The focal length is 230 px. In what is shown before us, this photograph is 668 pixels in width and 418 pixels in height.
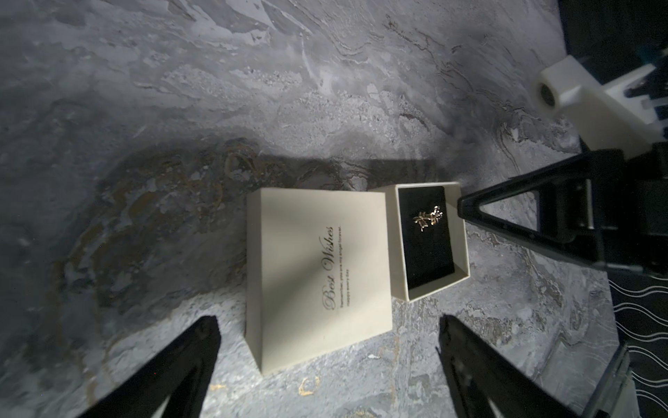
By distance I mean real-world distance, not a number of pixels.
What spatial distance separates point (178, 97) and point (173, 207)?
0.185 feet

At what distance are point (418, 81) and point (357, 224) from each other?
0.570ft

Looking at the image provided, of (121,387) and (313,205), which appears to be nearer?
(121,387)

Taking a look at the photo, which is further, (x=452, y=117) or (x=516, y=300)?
(x=516, y=300)

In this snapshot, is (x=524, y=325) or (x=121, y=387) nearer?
(x=121, y=387)

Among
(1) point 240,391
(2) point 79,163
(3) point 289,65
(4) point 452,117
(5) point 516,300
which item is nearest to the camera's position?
(2) point 79,163

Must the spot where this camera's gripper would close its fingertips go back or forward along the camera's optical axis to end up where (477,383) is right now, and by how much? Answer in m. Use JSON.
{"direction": "back", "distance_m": 0.020}

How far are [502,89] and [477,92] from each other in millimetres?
68

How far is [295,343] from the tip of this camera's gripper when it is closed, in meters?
0.027

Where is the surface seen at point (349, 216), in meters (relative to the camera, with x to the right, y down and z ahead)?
(0.012, 0.010, 0.133)

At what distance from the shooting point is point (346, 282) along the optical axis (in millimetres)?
128

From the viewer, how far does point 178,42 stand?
0.424ft

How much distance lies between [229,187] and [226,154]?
0.018 m

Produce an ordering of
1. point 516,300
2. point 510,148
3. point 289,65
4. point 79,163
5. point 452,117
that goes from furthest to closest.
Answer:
point 510,148, point 516,300, point 452,117, point 289,65, point 79,163

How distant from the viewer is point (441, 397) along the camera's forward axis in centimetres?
20.7

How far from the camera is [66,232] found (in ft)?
0.334

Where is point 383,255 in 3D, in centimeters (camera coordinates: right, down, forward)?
(3.3, 3.3, 14.2)

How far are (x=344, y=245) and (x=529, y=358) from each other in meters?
0.329

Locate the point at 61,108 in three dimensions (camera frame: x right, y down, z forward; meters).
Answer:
(-0.120, -0.037, 0.104)

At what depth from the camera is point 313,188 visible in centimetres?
16.2

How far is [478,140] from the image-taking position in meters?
0.277

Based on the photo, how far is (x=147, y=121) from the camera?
119mm

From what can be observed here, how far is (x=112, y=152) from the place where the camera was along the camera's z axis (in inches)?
4.40

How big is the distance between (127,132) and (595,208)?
28.6 cm

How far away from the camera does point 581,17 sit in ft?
1.474

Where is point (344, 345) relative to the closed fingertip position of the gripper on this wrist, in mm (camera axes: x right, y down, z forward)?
(8, 22, 28)

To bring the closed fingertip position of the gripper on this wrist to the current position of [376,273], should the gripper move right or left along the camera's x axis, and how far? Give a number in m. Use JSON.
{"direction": "right", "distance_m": 0.028}
